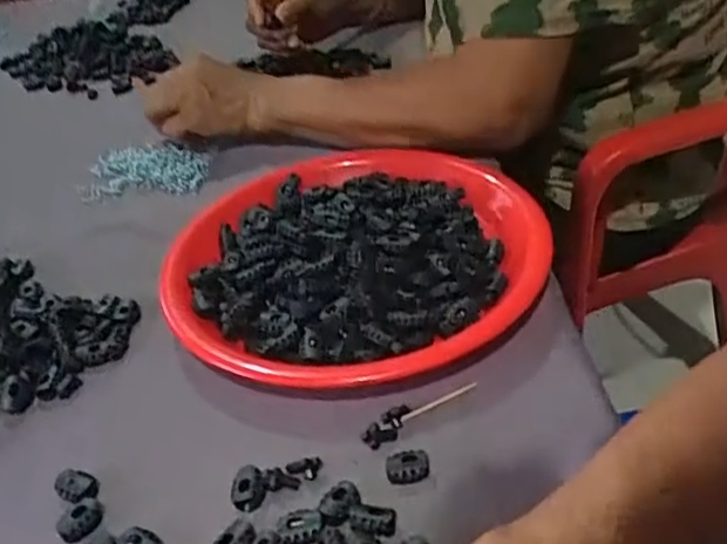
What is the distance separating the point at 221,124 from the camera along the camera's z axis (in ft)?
2.22

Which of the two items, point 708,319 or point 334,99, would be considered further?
point 708,319

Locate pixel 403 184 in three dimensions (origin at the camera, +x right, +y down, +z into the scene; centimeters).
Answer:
(3.1, -6.7, 57.5)

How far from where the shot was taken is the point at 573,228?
2.314 ft

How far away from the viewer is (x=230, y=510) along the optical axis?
1.223ft

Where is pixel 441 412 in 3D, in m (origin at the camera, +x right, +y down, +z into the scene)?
(0.043, 0.077, 0.409)

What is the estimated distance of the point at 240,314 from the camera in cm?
46.4

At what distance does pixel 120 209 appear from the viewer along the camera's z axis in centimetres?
63.0

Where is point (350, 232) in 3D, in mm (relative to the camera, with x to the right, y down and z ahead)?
(-9, -27, 505)

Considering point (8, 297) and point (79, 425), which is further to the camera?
point (8, 297)

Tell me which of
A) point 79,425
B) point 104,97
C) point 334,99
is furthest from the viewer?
point 104,97

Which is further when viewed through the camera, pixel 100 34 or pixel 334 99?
pixel 100 34

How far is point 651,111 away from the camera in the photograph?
69.4 cm

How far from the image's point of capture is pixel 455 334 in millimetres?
436

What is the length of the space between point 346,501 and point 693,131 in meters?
0.46

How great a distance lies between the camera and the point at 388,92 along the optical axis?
59.9 cm

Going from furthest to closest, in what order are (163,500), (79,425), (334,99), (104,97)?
(104,97) > (334,99) > (79,425) > (163,500)

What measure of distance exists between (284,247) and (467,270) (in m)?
0.12

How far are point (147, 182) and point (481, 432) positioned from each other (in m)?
0.40

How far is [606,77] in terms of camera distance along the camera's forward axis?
633mm

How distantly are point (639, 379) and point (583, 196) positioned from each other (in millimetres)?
511

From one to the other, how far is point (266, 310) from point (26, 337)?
0.16m

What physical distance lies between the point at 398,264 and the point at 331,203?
7.8 centimetres
